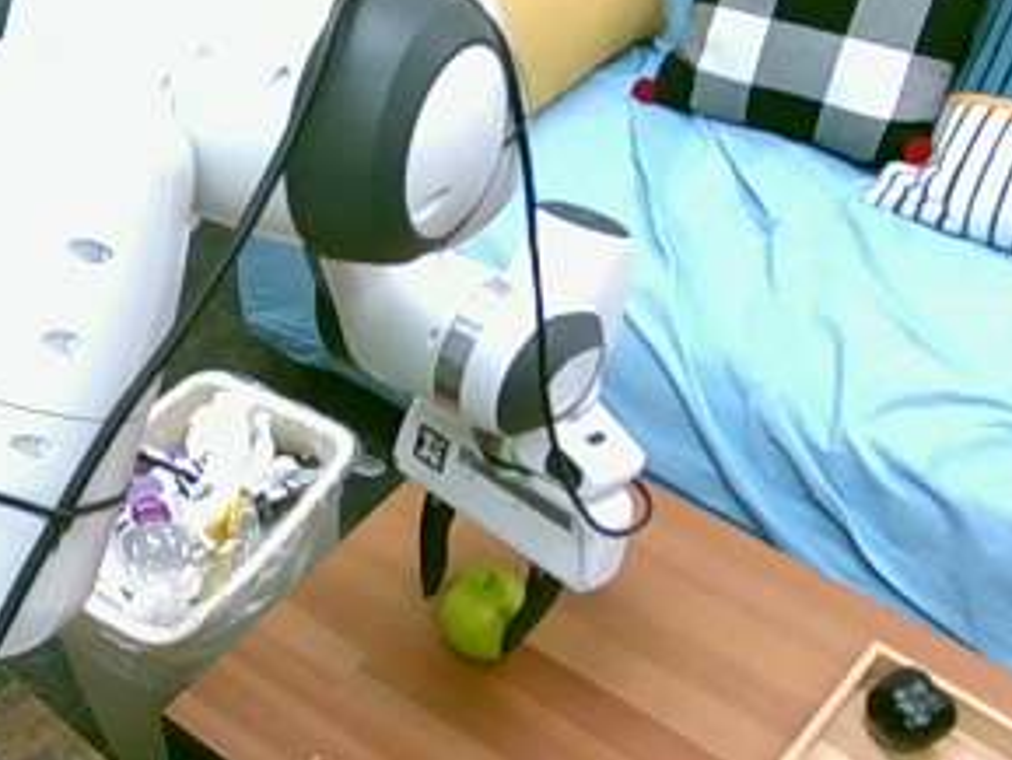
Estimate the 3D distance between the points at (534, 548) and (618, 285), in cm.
20.8
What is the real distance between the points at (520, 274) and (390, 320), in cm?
8.8
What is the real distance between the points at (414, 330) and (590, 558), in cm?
22.1
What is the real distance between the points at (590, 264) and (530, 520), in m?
0.207
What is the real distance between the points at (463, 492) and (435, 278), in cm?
22.3
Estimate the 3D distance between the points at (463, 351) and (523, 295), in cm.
5.2
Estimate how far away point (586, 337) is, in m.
0.875
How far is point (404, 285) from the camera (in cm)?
88.5
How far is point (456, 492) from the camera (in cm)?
106.2
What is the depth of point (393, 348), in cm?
89.2
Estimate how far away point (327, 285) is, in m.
0.880
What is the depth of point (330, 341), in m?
0.920
